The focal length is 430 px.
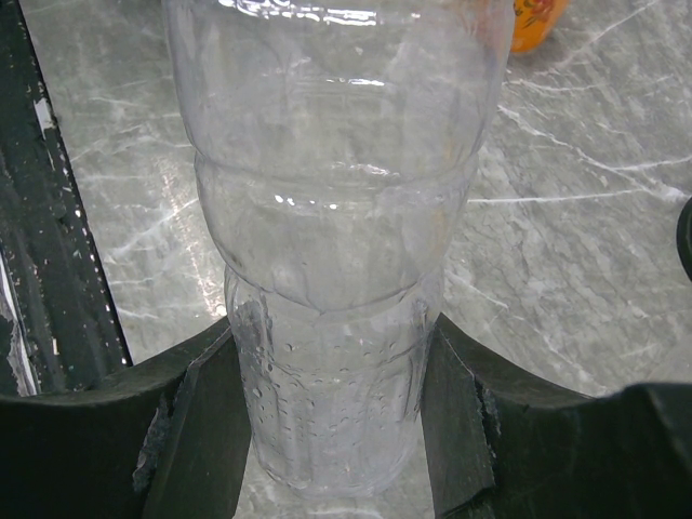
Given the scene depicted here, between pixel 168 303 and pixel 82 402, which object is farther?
pixel 168 303

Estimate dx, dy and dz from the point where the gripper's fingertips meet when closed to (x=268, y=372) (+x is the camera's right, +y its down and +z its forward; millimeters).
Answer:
(-13, 6, -59)

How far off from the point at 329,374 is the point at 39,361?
307 mm

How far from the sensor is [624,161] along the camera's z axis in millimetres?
345

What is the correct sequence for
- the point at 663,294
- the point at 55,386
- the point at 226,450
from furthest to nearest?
the point at 663,294
the point at 55,386
the point at 226,450

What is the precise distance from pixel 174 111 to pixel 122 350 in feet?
0.635

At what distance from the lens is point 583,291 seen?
1.045 feet

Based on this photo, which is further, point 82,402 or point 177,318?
point 177,318

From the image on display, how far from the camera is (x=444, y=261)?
32.3 centimetres

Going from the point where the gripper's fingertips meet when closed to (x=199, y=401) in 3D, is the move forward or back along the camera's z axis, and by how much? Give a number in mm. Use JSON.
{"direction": "back", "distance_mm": 64}

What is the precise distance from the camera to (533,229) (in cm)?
32.9

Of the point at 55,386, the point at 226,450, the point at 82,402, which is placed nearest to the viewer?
the point at 82,402

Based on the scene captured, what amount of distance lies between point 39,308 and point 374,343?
0.322 meters

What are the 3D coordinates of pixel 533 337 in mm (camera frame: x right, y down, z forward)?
(131, 59, 310)

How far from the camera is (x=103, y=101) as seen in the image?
351mm

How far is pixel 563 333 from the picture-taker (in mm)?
311

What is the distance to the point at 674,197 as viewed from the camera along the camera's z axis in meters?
0.338

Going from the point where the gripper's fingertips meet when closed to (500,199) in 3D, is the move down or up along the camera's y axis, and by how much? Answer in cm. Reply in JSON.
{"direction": "up", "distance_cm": 6.4}

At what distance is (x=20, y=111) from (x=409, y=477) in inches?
16.39

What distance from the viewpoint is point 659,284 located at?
12.62 inches

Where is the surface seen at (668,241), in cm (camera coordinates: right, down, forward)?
(24.6, -1.2, 32.9)

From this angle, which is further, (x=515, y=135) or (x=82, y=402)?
(x=515, y=135)

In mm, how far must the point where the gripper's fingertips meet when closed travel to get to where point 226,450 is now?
60

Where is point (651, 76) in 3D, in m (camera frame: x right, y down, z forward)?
(0.258, -0.157, 0.364)

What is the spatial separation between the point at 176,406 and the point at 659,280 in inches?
14.22

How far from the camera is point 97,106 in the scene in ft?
1.147

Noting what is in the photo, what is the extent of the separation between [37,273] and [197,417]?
30.9 cm
